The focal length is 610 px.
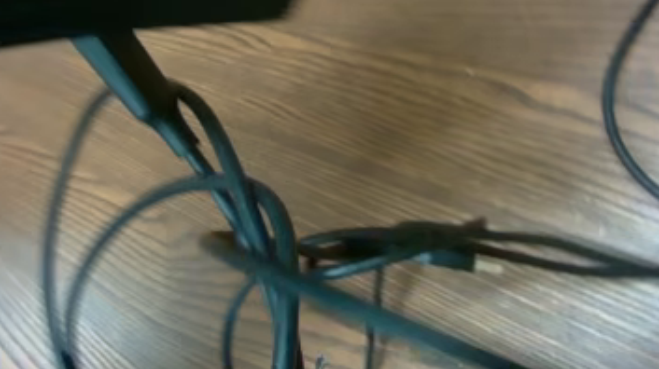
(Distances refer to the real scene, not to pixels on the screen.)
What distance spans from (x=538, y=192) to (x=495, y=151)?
34mm

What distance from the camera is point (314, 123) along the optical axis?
1.366 feet

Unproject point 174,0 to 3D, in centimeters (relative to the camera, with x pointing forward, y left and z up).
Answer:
(10.0, 2.6, 3.0)

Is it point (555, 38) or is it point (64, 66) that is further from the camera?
point (64, 66)

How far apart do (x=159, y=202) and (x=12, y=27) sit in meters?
0.414

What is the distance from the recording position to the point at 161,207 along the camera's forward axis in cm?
48.2

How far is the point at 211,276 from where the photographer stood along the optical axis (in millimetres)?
441

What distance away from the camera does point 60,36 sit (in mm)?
90

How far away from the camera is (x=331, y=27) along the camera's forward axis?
0.424 metres

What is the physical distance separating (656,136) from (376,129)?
0.156m

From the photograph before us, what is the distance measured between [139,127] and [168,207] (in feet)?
0.282

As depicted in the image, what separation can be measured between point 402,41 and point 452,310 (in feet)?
0.559

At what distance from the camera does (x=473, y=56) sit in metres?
0.363

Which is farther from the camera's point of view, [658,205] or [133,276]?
[133,276]

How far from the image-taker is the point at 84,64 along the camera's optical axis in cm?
57.9

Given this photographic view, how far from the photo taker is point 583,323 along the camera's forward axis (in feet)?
0.999

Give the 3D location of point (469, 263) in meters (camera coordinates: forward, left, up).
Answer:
(0.340, -0.077, -0.044)

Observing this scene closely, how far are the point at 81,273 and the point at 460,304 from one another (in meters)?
0.347

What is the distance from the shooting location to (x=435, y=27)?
381 millimetres

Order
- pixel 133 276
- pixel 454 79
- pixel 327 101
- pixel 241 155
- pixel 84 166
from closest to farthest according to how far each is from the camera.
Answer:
pixel 454 79 → pixel 327 101 → pixel 241 155 → pixel 133 276 → pixel 84 166

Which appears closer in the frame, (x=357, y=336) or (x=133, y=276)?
(x=357, y=336)

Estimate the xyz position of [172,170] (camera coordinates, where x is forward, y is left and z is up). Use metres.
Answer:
(0.483, 0.127, 0.011)

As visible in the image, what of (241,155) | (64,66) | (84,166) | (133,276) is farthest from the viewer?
(64,66)
